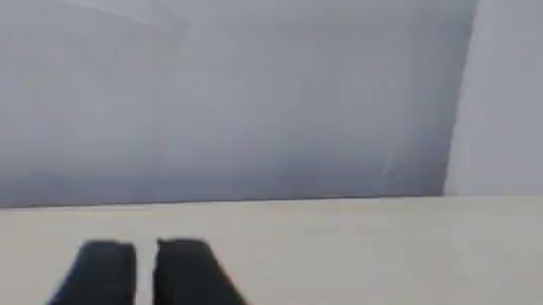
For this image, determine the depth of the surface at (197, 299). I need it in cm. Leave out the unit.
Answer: 9.8
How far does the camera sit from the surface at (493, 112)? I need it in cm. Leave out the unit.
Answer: 74.0
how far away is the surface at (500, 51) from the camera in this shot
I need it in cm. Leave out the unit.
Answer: 72.2
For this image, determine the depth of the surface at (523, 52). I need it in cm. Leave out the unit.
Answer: 72.5
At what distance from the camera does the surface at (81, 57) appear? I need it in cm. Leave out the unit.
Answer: 68.5
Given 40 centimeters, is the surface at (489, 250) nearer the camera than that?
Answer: no
